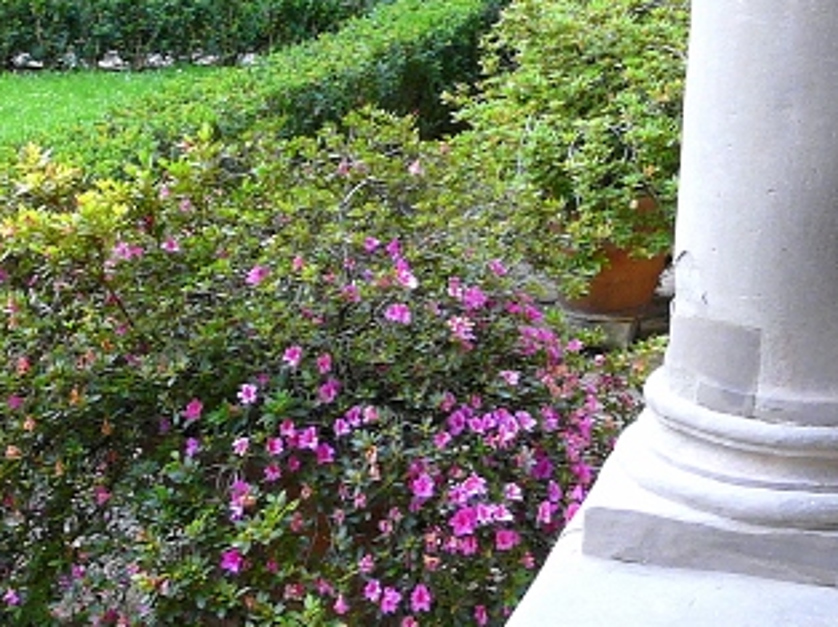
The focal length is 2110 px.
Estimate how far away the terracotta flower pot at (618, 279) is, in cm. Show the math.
Edges: (569, 304), (667, 254)
Actual span ≈ 33.4 cm
Span in pixels = sqrt((667 - 569)^2 + (304 - 254)^2) = 110 px
Depth = focal length * actual span / span in pixels = 2110 * 33.4 / 110 = 640.7 cm
